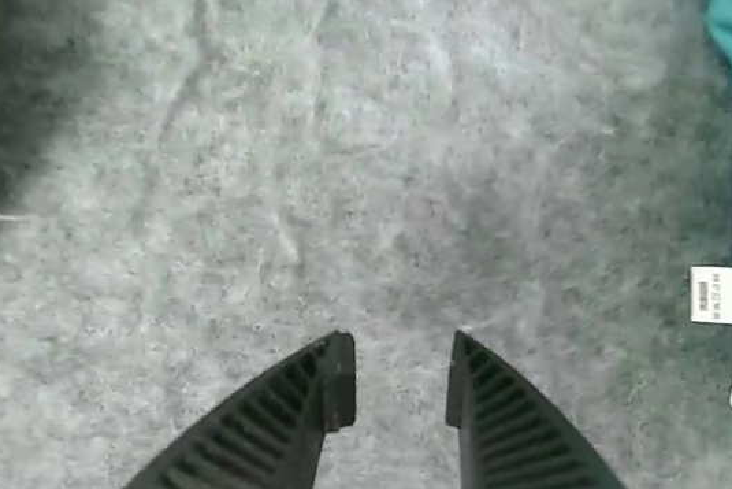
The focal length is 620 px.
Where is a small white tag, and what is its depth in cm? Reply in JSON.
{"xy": [724, 292], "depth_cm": 14.5}
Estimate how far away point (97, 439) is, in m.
0.16
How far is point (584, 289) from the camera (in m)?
0.16
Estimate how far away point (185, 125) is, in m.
0.15
